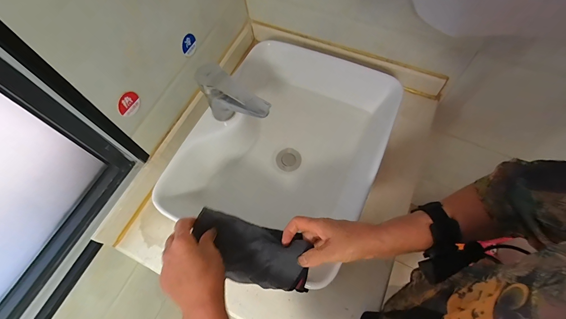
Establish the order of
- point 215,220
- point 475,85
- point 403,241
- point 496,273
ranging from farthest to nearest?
point 475,85 → point 215,220 → point 403,241 → point 496,273

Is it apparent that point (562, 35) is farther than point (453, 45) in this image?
No

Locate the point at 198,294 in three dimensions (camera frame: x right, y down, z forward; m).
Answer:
(-0.097, 0.156, 0.317)

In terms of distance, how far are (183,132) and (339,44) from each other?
18.95 inches

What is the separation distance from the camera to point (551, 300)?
0.21 metres

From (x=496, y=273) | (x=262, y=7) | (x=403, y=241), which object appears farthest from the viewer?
(x=262, y=7)

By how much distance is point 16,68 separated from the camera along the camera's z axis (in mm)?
382

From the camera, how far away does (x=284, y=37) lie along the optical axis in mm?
803

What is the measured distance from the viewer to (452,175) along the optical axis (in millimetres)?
945

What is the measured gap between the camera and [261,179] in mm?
632

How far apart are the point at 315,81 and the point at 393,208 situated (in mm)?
355

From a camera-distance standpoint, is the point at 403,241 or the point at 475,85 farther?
the point at 475,85

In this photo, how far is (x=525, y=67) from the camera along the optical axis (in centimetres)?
57.2

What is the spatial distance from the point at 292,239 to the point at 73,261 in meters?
0.51

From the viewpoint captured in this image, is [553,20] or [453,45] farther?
[453,45]

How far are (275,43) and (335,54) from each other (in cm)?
18.8

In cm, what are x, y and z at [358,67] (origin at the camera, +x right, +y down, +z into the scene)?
(17.3, -21.0, 62.6)

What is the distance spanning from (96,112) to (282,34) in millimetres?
544

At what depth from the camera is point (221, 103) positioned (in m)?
0.52

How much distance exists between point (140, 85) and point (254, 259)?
0.40m

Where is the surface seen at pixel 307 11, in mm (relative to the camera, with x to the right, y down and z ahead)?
(65, -399, 743)

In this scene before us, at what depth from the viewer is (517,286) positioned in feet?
0.78

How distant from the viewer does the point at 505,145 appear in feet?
2.55
